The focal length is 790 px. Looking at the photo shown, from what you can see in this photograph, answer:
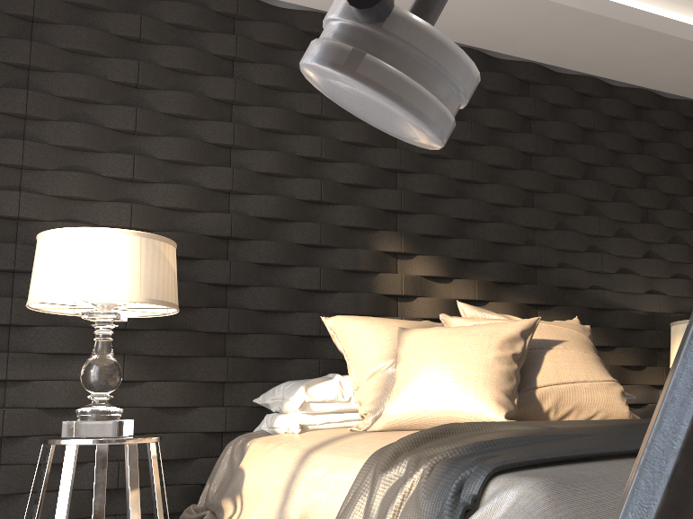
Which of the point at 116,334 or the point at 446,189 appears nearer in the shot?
the point at 116,334

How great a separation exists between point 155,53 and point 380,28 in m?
3.28

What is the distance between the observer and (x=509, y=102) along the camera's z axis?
408 centimetres

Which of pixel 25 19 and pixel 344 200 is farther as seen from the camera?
pixel 344 200

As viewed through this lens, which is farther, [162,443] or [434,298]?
[434,298]

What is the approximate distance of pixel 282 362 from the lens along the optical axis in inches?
132

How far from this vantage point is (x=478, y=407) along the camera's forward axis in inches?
93.5

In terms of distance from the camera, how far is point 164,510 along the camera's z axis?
3.04m

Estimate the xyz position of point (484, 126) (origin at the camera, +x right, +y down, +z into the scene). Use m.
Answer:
(0.70, -0.68, 3.97)

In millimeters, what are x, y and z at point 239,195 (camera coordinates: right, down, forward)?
(-453, -274, 3418)

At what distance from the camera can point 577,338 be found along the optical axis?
2.82 meters

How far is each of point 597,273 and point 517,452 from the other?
2744mm

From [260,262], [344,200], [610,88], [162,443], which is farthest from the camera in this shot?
[610,88]

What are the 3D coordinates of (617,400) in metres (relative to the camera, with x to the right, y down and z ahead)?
(0.93, 0.48, 2.65)

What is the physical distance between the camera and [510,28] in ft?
12.5

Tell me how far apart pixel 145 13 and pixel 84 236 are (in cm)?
134

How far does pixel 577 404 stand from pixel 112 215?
6.22ft

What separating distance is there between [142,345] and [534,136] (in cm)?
223

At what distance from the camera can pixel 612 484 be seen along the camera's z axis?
1.41m

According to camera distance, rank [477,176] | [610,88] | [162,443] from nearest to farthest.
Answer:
[162,443] < [477,176] < [610,88]

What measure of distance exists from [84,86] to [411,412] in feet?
6.02

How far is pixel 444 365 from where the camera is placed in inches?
98.1

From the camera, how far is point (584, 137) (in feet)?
14.0
